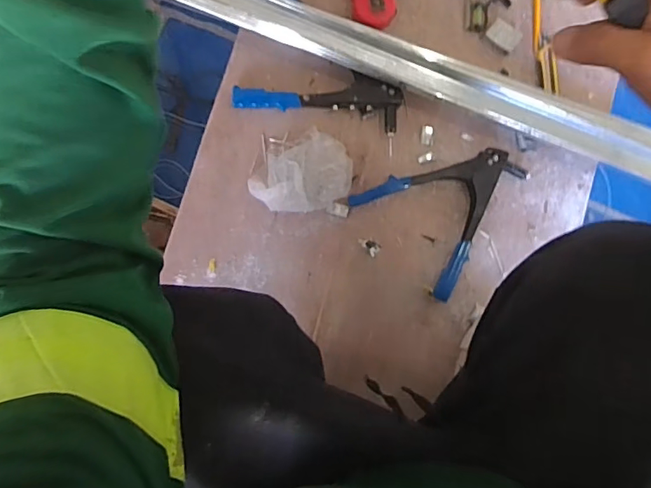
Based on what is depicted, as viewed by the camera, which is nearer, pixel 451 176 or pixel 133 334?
pixel 133 334

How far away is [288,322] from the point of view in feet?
1.509

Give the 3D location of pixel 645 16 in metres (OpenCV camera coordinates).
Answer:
(0.184, -0.131, 0.282)

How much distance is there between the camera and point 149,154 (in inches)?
11.01

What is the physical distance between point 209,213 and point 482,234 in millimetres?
409

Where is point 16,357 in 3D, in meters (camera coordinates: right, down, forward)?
(-0.142, 0.052, 0.233)

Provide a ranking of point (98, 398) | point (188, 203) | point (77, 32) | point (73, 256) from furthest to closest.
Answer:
point (188, 203) > point (73, 256) > point (98, 398) > point (77, 32)

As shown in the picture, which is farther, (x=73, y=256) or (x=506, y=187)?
(x=506, y=187)

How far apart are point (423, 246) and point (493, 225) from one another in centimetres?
11.5

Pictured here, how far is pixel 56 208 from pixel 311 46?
521mm

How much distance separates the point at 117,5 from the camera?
227 millimetres

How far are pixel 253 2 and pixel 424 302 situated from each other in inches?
19.09

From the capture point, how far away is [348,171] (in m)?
0.711

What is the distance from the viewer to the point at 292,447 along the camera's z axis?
1.230ft

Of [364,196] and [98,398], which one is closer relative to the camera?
[98,398]

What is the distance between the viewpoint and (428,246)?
0.754m

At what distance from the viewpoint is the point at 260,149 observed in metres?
0.727

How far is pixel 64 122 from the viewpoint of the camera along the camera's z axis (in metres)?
0.238

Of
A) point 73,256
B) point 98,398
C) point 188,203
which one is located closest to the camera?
point 98,398

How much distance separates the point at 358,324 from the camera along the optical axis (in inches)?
28.90

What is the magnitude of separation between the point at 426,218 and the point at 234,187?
290 millimetres

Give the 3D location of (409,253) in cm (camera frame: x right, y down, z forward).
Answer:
(12.8, 1.4, 75.1)

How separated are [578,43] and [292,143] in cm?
47.1
